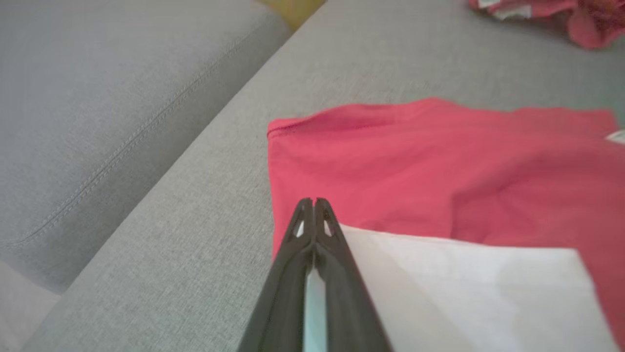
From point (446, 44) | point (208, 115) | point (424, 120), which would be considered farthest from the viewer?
point (208, 115)

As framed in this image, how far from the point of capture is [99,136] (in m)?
0.286

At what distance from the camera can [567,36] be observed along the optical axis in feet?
0.723

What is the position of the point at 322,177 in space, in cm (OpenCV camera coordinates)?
(0.7, -0.6, 15.2)

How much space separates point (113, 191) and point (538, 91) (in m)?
0.455

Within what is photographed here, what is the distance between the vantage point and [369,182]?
142 mm

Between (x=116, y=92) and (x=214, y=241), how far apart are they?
0.988 feet

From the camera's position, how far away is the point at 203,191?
192 millimetres

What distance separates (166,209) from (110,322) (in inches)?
3.33

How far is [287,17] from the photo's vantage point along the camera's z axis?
0.488 meters

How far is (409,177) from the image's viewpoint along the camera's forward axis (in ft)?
0.433

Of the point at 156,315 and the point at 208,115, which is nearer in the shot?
the point at 156,315

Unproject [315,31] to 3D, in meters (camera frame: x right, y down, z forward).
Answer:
(0.004, -0.204, 0.309)

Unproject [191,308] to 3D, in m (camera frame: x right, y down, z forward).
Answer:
(-0.073, 0.074, 0.141)

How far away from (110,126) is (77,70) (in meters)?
0.149

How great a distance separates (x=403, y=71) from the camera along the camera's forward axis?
22.4 cm

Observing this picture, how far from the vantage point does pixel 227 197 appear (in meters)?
0.181

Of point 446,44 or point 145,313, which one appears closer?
point 145,313

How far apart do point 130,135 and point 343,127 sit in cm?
29.0

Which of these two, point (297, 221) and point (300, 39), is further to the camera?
point (300, 39)

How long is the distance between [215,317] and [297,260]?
0.097 meters

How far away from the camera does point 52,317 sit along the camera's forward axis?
16.6 centimetres

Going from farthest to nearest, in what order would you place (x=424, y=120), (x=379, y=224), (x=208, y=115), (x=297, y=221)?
1. (x=208, y=115)
2. (x=424, y=120)
3. (x=379, y=224)
4. (x=297, y=221)
